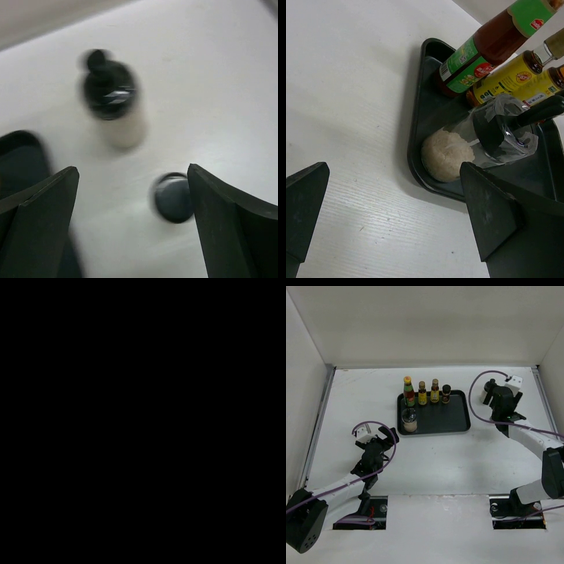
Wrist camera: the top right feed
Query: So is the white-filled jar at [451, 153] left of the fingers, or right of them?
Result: Right
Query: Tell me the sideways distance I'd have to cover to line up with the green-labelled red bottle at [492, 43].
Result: 11.2 cm right
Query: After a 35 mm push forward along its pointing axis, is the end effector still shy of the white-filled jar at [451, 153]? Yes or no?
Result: Yes
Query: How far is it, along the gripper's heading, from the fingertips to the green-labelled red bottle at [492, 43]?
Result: 17.4 cm
